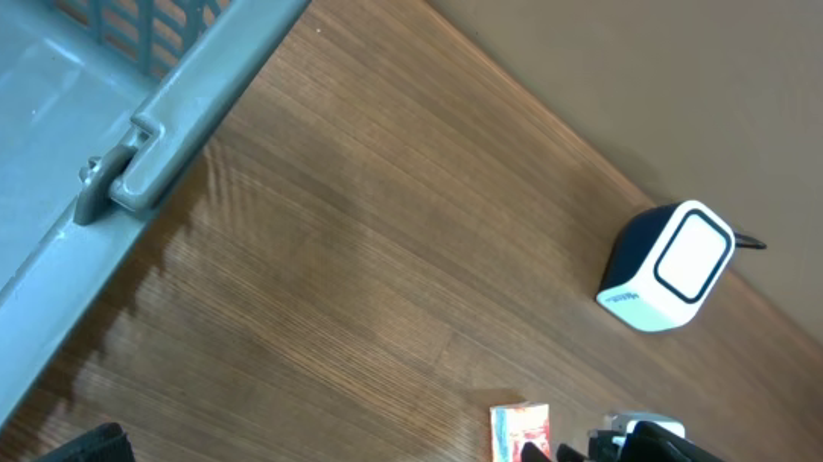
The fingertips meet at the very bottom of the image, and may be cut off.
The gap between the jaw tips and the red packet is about 39.0 cm.
